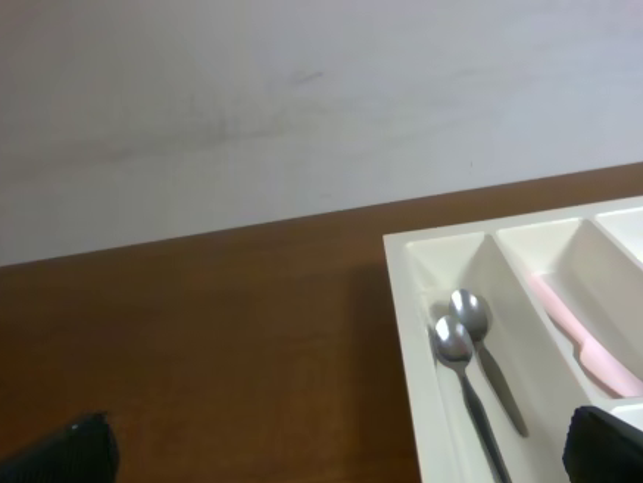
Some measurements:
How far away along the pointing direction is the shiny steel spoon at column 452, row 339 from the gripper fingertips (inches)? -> 8.5
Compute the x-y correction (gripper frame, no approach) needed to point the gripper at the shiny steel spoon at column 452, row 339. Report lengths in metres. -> 0.078 to the right; 0.126 down
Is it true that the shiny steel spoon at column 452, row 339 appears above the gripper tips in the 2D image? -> yes
